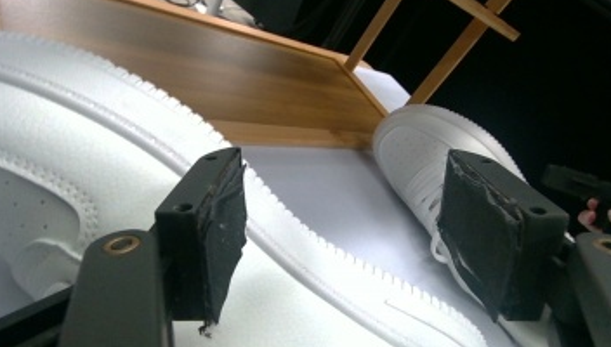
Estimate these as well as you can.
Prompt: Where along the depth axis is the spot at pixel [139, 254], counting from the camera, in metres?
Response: 0.070 metres

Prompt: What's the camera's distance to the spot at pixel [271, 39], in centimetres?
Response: 52.9 centimetres

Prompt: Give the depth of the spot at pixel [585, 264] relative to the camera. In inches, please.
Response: 2.5 inches

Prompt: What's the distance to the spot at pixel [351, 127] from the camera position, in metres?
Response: 0.468 metres

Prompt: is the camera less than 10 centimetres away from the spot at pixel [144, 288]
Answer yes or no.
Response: Yes

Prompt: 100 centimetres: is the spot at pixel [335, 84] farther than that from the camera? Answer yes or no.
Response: No

